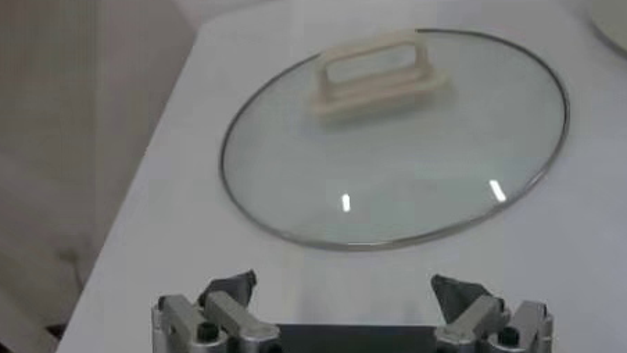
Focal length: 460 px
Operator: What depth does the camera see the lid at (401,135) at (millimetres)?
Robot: 357 mm from the camera.
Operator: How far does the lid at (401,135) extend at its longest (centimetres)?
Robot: It measures roughly 27.1 cm.
